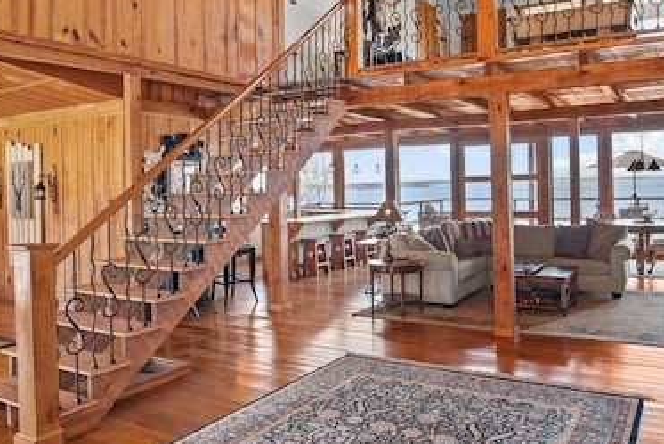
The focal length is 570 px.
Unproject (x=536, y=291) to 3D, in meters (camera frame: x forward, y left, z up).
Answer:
(6.42, -2.34, -0.79)

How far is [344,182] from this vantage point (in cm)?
1287

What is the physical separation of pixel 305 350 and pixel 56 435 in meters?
2.23

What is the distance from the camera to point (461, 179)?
11796 mm

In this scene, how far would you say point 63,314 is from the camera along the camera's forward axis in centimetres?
451

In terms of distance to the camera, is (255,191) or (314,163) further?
(314,163)

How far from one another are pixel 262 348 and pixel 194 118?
3.04 metres

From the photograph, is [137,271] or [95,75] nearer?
[137,271]

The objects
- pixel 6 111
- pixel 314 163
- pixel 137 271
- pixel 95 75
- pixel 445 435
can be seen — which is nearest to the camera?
pixel 445 435

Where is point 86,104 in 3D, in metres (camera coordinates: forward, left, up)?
(6.76, 2.80, 1.36)

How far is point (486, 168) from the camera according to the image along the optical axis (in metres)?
11.9

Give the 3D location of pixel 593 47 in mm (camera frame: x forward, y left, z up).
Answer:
(4602, -2198, 1463)

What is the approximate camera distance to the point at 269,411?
382 cm

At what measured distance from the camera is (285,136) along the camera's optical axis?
5.85m

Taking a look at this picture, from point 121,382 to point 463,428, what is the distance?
7.22ft

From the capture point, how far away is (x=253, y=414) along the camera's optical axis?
3.78 meters

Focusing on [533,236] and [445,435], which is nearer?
[445,435]

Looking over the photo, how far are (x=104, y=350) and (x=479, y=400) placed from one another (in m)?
2.61

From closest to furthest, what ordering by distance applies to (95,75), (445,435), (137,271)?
(445,435) → (137,271) → (95,75)

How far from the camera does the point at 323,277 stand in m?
9.27

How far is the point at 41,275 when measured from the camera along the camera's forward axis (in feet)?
11.0

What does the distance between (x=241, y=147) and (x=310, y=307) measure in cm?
216

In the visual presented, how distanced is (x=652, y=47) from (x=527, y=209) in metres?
6.73
